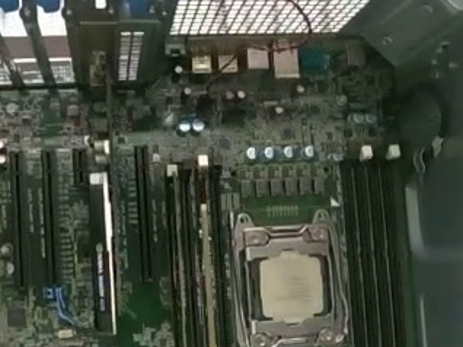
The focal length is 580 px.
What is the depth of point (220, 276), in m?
0.39
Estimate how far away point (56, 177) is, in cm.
38.4
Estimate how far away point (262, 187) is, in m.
0.40
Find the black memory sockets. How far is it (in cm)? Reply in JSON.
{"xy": [188, 279], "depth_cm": 38.7}
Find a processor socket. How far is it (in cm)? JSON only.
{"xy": [287, 287], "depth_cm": 39.1}
